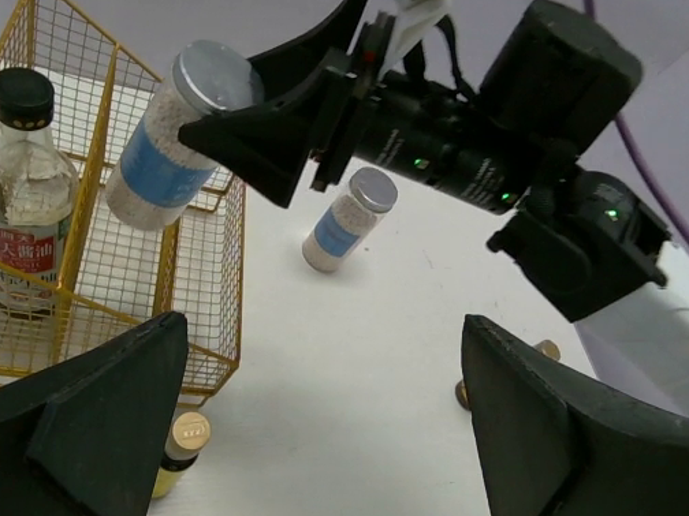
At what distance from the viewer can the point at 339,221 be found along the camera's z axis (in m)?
0.638

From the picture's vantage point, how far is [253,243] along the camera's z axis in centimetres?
68.3

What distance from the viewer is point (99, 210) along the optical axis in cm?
60.1

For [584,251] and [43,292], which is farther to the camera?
[43,292]

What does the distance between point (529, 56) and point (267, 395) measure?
0.437m

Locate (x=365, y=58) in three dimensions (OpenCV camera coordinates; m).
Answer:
(0.011, -0.103, 0.276)

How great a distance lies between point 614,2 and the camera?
75.1 centimetres

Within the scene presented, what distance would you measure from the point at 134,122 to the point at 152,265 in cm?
21.7

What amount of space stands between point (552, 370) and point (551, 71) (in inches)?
8.44

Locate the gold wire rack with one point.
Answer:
(205, 265)

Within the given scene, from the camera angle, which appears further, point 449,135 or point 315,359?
point 315,359

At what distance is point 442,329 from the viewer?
0.756m

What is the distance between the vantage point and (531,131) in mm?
295

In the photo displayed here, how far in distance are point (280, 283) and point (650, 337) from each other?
44.2 cm

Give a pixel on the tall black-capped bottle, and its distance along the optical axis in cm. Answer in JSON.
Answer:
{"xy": [28, 202], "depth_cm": 34.8}

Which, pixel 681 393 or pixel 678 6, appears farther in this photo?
pixel 678 6

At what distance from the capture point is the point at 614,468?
65 millimetres

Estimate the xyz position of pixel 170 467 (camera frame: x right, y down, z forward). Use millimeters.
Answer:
(-131, 157, 398)

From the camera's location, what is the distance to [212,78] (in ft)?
1.045
